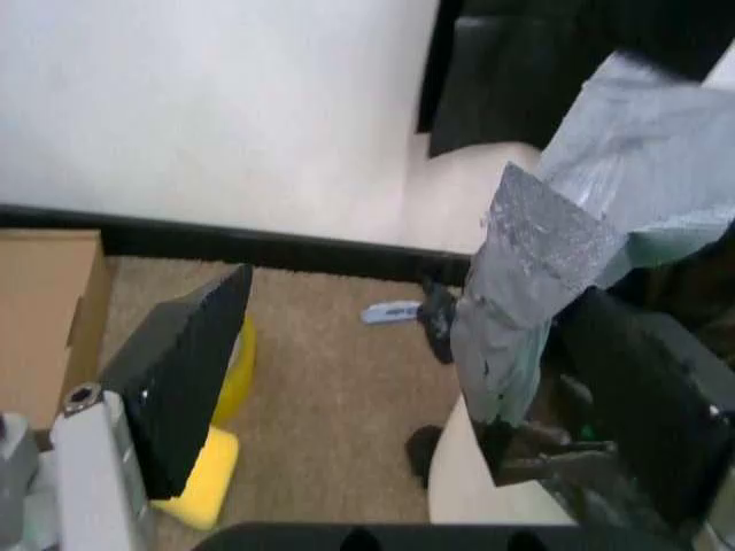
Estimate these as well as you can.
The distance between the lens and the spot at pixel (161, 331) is 8.7 cm.
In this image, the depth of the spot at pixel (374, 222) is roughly 53.7 cm.
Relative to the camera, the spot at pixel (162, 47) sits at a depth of 36.7 cm.
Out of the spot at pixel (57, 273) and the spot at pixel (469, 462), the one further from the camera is the spot at pixel (57, 273).
